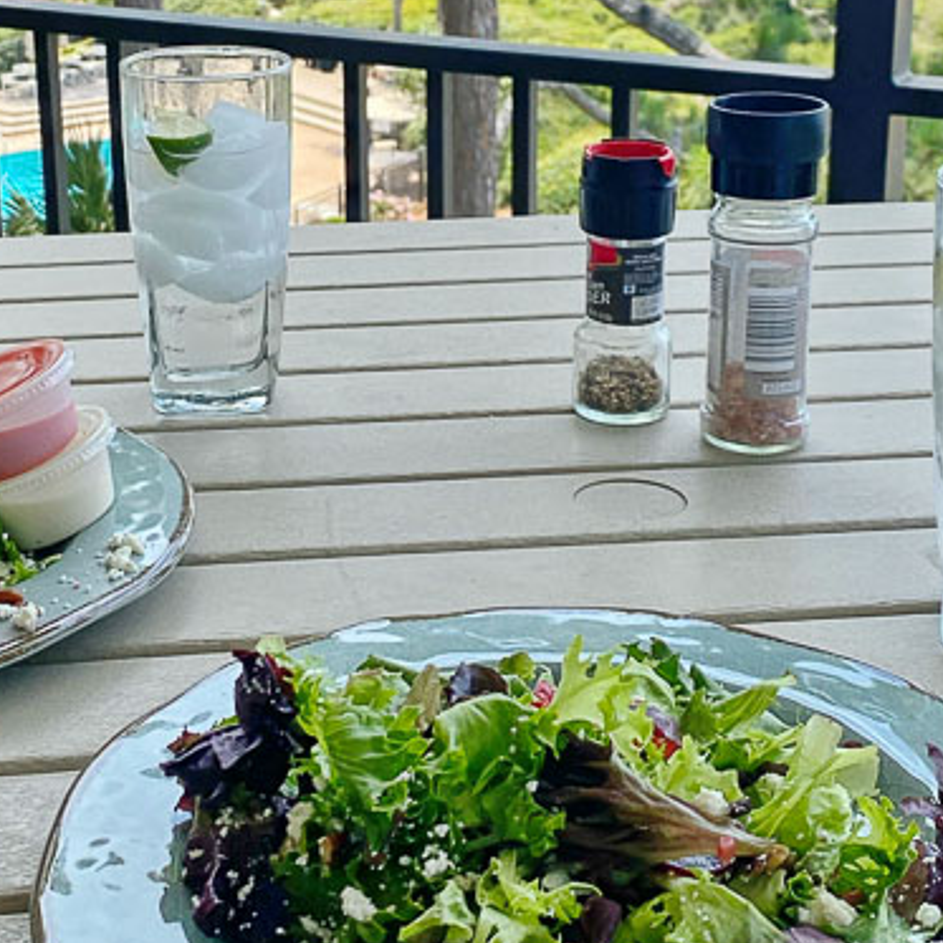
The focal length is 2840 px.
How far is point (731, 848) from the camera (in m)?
0.737
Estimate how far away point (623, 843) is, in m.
0.740
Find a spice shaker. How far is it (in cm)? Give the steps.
Position in the image: (762, 266)
Opposite edges: (752, 453), (769, 94)
Size in the image = √((769 − 752)² + (453 − 94)²) = 359 px
True size ≈ 13.5 cm
Depth = focal length × true size ÷ size in the image = 2840 × 13.5 ÷ 359 = 106.8 cm
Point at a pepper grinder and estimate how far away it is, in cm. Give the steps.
Position in the image: (625, 281)
Opposite edges: (618, 425), (630, 137)
Size in the image = √((630 − 618)² + (425 − 137)²) = 288 px
True size ≈ 11.1 cm
Depth = focal length × true size ÷ size in the image = 2840 × 11.1 ÷ 288 = 109.5 cm
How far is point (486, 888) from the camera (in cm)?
72.7
